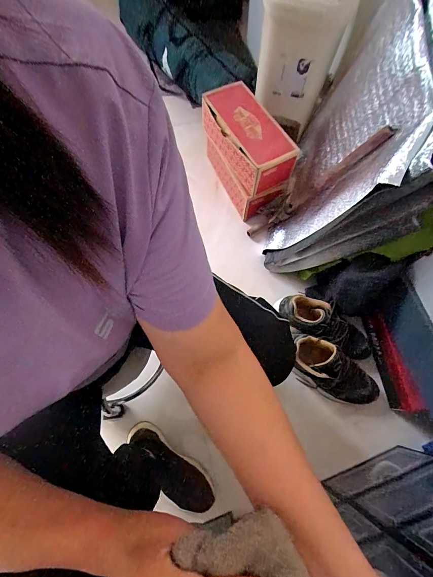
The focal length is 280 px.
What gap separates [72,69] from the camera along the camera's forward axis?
13.2 cm

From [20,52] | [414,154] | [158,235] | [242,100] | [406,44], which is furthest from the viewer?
[242,100]

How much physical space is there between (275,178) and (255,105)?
0.205 m

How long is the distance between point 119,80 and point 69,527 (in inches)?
13.79

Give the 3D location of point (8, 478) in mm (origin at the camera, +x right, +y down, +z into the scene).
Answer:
(-206, 188, 281)

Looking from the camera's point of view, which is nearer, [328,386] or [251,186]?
[328,386]

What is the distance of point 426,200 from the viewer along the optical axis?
1.757 ft

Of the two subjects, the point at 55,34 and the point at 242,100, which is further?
the point at 242,100

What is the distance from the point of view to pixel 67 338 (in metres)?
0.224

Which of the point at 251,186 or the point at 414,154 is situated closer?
the point at 414,154

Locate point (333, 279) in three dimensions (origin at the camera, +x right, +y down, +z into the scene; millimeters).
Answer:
(317, -25, 768)

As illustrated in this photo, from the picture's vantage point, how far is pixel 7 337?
0.193 metres

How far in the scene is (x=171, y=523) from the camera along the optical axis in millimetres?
245

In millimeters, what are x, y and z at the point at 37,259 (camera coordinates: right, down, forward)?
(-105, -17, 166)

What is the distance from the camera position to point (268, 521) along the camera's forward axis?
0.220m

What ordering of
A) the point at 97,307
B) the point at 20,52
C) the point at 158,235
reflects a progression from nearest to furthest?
the point at 20,52, the point at 158,235, the point at 97,307

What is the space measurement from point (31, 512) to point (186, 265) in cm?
27.4

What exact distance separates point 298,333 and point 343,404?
0.783 ft

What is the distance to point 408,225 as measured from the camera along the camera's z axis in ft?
1.968

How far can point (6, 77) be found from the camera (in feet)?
0.405

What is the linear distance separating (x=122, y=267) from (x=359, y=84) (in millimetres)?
790

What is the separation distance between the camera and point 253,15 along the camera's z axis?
1.091 m

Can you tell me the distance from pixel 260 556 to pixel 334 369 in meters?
0.552
